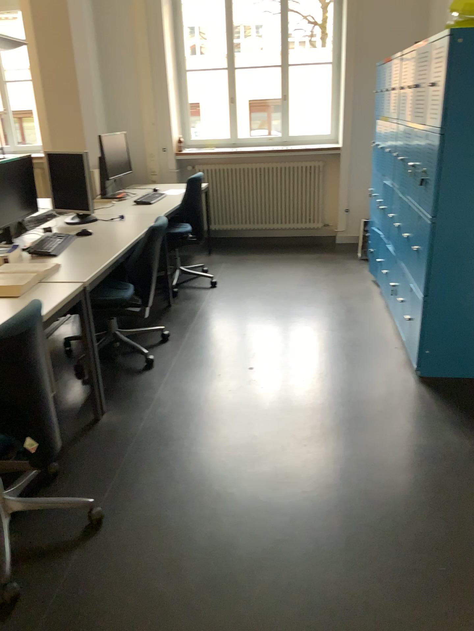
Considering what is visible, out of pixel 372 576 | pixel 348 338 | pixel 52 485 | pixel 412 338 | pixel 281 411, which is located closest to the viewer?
pixel 372 576

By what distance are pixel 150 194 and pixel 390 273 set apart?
2234 mm

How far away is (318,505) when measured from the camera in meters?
2.05

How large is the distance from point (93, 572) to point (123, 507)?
11.9 inches

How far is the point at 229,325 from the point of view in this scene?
3.74m

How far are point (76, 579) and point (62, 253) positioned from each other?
1.77 meters

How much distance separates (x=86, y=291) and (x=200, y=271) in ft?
7.44

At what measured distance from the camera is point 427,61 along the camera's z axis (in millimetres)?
2570

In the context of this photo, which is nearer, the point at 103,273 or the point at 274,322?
the point at 103,273

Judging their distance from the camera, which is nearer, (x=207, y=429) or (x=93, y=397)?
(x=207, y=429)

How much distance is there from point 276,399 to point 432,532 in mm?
1076

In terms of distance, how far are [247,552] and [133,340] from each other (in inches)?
78.0

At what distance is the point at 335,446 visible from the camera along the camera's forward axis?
94.3 inches

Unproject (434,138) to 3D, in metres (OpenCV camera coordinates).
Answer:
(0.90, -0.77, 2.38)

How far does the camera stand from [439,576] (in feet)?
5.63

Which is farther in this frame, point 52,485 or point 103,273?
point 103,273

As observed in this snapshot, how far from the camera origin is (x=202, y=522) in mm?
1983

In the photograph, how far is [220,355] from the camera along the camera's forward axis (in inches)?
130

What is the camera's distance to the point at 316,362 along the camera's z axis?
3.17 m

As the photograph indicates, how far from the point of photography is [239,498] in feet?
6.90

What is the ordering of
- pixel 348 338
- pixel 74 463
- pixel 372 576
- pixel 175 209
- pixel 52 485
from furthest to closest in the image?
pixel 175 209, pixel 348 338, pixel 74 463, pixel 52 485, pixel 372 576

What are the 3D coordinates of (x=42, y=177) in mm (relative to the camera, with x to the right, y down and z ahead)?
(-1346, -911, 3650)

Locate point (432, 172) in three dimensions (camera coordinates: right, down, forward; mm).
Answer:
(886, -616, 2377)
